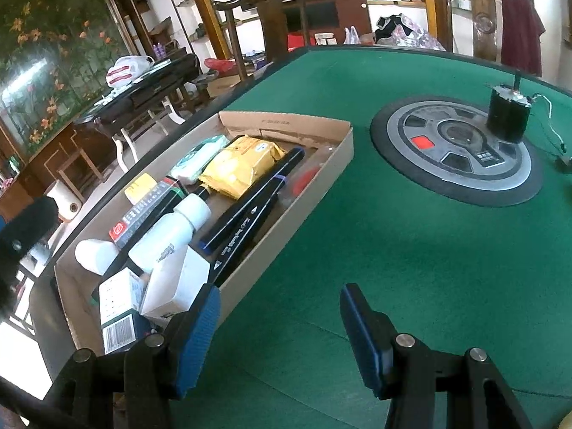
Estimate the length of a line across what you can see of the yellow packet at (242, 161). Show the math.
Real span ≈ 7.5 cm
Edge pixels: (212, 190), (266, 140)
Apparent span = √((266 - 212)² + (190 - 140)²) = 74 px
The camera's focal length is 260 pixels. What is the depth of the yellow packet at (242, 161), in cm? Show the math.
Depth = focal length × real span / apparent span = 260 × 7.5 / 74 = 26.4 cm
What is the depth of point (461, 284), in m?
0.15
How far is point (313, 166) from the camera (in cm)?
24.5
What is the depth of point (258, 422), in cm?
12.6
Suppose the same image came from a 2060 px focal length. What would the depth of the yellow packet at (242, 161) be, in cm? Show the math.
Depth = focal length × real span / apparent span = 2060 × 7.5 / 74 = 208.8 cm
